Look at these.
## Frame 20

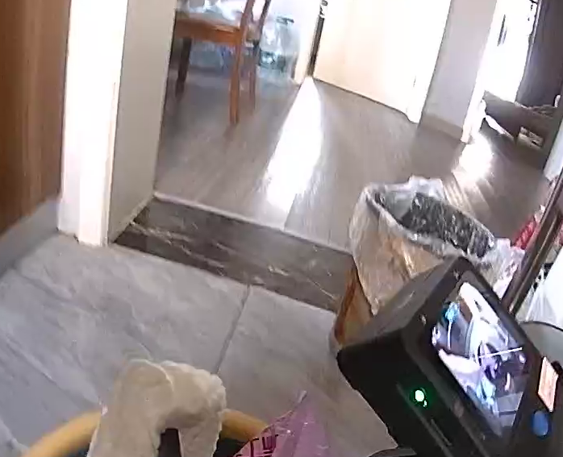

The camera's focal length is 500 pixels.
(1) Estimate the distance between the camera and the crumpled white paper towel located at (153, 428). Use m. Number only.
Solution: 0.108
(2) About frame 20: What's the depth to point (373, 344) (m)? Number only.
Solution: 0.153
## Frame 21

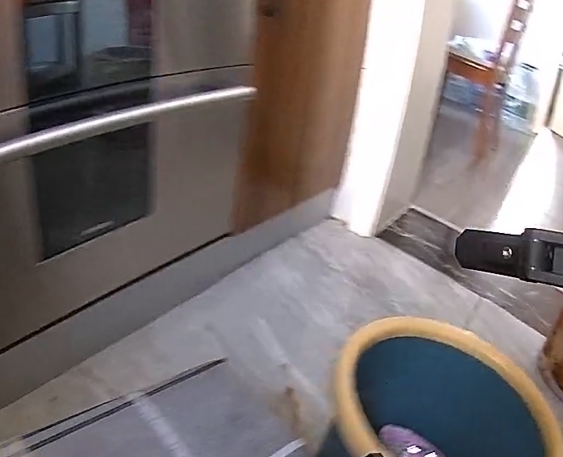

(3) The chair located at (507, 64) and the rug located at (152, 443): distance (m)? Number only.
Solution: 2.309
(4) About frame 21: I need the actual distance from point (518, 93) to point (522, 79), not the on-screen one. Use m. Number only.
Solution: 0.105
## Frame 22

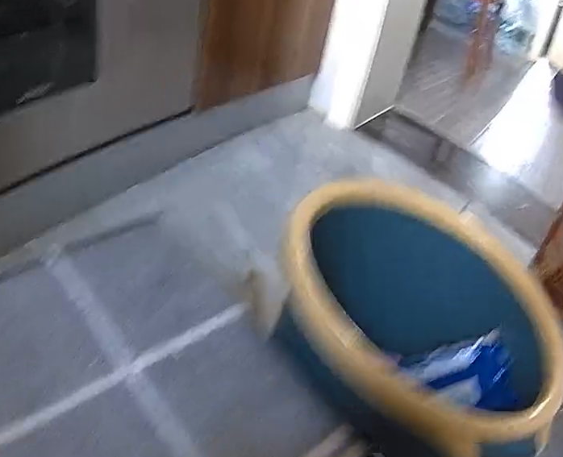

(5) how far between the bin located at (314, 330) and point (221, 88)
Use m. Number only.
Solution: 0.649
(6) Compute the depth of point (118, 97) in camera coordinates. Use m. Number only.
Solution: 0.661
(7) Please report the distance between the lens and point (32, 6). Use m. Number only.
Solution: 0.468
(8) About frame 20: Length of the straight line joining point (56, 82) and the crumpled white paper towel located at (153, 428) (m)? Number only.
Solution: 0.875
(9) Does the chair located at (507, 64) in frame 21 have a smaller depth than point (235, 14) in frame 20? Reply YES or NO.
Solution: YES.
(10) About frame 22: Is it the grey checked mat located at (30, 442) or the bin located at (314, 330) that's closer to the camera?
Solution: grey checked mat
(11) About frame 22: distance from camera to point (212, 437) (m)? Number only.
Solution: 0.270
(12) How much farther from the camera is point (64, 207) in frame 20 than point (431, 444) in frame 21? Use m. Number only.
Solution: 0.428
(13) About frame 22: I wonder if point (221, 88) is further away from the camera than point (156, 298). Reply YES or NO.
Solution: YES.
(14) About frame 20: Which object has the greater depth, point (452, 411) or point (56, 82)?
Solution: point (56, 82)
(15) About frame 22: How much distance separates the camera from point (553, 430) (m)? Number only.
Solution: 0.643
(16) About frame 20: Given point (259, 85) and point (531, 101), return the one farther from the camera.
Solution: point (531, 101)
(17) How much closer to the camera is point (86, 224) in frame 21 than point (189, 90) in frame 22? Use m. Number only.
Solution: 0.181
